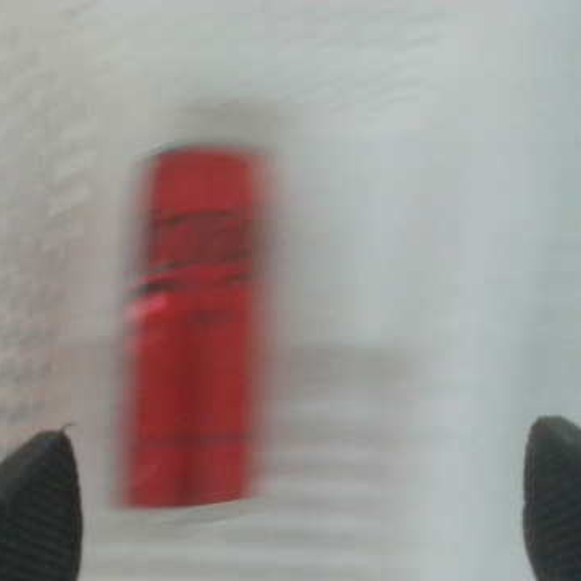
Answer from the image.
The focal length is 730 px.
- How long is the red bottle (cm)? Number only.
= 13
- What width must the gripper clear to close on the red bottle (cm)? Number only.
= 5
